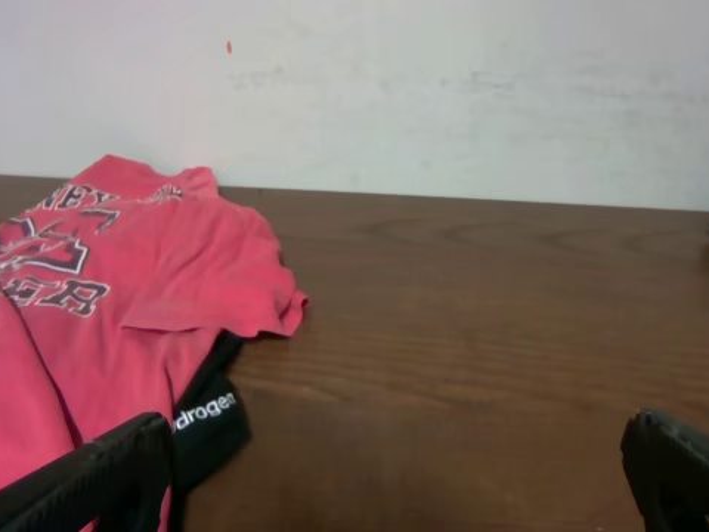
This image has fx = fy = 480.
Along the camera's viewing axis, the spot at (263, 355) is 0.367 m out.
The direct distance between the spot at (231, 183) and the spot at (576, 161) works out to 0.444 m.
Of the spot at (231, 183) and the spot at (452, 98), the one with the larger depth is the spot at (231, 183).
The spot at (576, 161) has a depth from the camera of 0.577 m.
Looking through the camera, the spot at (234, 371) is about 0.352 m away.
The image puts the spot at (144, 58) at a depth of 0.578 m.
The camera is separated from the spot at (210, 277) by 0.412 m.
